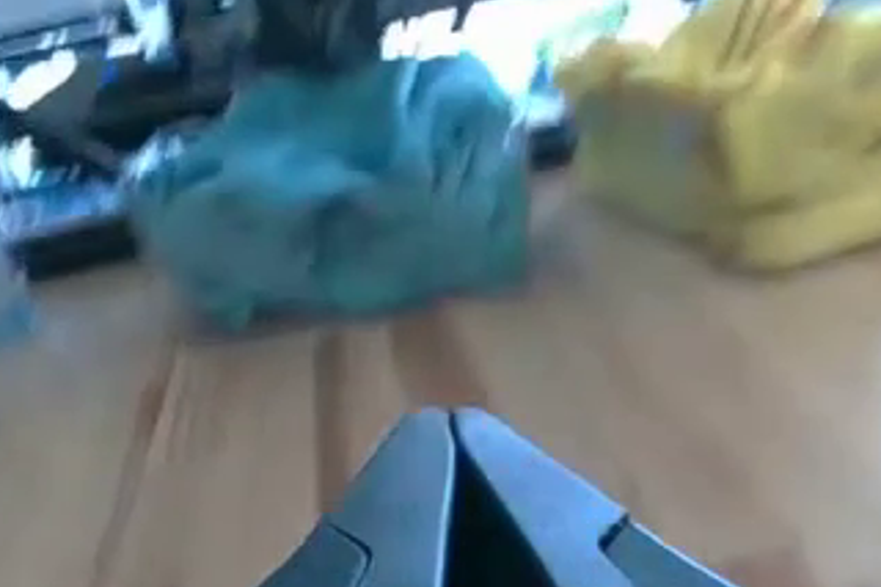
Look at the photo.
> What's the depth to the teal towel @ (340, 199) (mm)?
520 mm
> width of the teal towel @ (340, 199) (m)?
0.141 m
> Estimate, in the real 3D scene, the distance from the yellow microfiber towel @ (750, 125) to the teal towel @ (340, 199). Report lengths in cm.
22.7 cm
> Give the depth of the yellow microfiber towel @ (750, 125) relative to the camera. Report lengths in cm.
47.3 cm
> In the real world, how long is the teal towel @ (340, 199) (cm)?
23.8 cm
